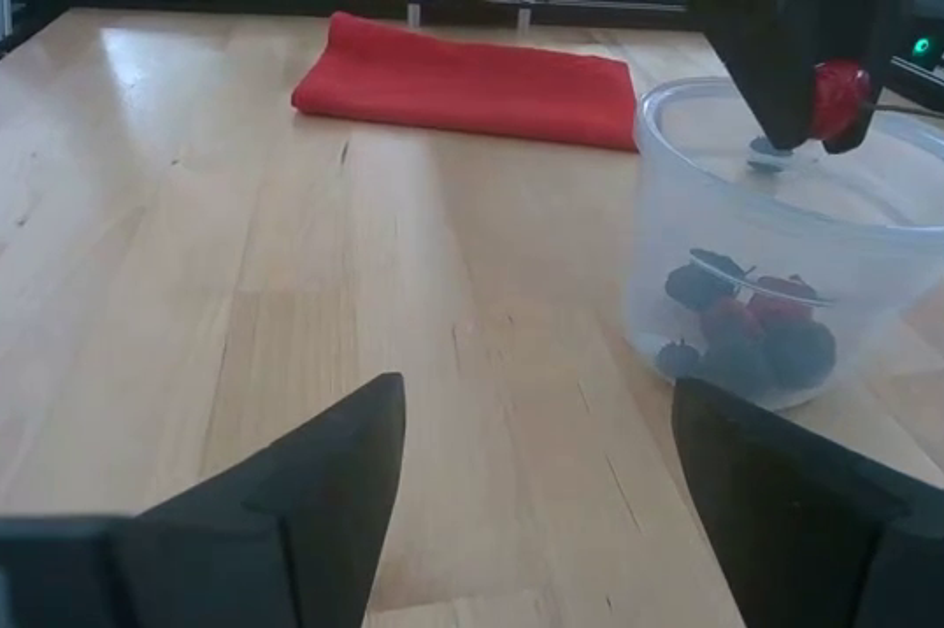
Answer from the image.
To slide the cherry seen at (841, 78) to the nearest side edge of the photo, which way should it move, left or right?
[a] left
[b] right
Answer: [b]
Which way should the berry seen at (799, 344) slide to reach the nearer side edge of the photo, left or right?
[a] left
[b] right
Answer: [b]
